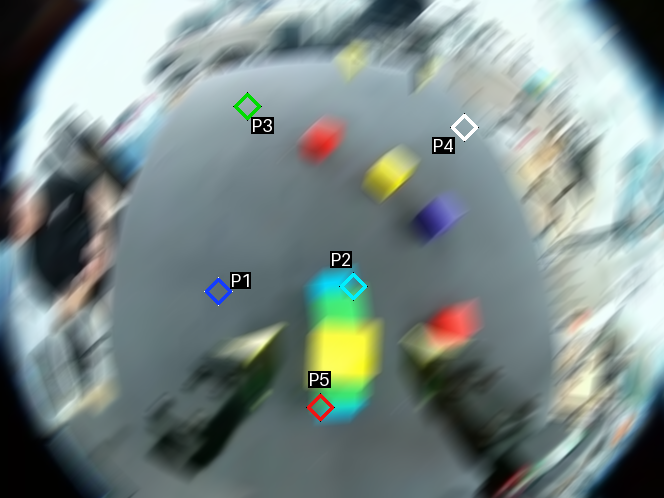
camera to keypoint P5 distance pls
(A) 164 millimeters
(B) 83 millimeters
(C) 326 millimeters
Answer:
A
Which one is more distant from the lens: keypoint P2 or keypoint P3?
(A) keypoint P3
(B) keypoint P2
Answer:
A
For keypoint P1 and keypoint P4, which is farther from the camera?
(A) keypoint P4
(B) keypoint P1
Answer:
A
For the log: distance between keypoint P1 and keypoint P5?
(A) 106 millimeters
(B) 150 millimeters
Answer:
B
